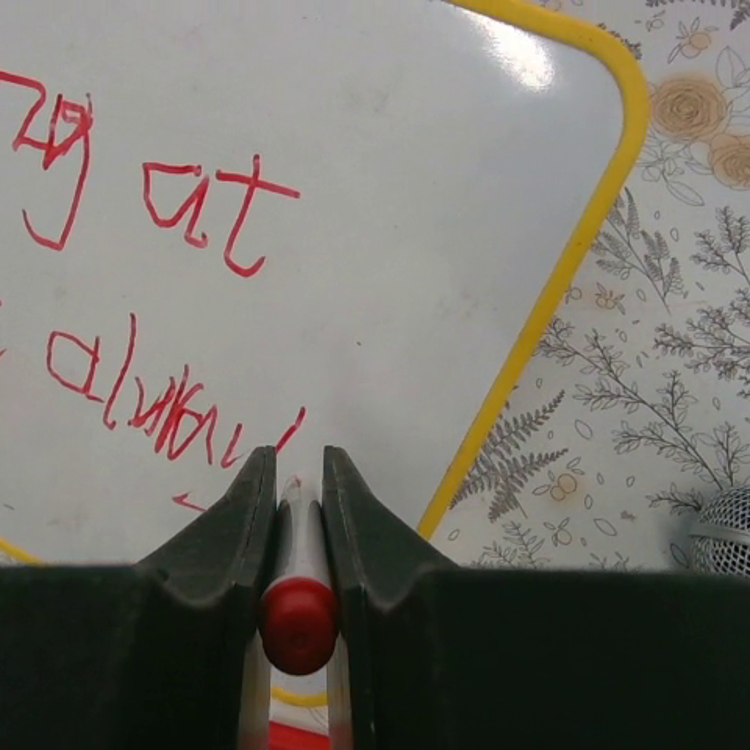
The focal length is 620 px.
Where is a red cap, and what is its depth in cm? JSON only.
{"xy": [299, 628], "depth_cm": 7.7}
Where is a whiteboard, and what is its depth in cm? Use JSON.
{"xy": [132, 242], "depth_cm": 21.7}
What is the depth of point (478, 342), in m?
0.191
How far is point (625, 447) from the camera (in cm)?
28.2
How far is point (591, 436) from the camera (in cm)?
28.5
